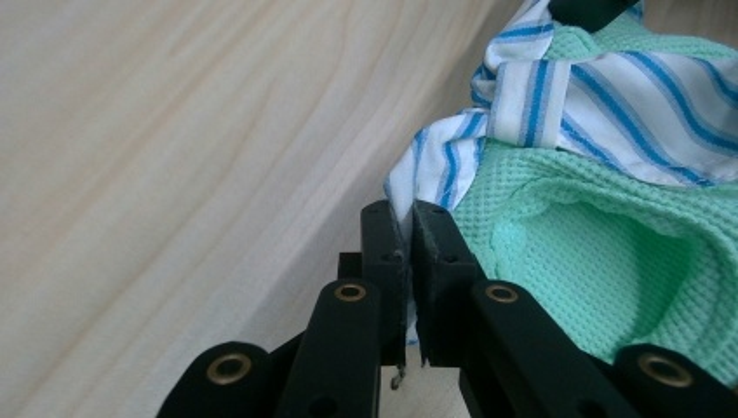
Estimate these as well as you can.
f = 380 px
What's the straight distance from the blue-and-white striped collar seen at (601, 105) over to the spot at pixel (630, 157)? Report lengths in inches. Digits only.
0.7
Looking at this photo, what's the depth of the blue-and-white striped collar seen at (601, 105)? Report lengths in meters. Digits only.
0.106
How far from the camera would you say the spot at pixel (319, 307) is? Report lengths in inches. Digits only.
2.6
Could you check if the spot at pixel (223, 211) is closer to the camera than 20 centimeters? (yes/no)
Yes
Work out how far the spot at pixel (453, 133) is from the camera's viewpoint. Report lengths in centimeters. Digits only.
10.4
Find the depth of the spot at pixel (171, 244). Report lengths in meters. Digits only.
0.136
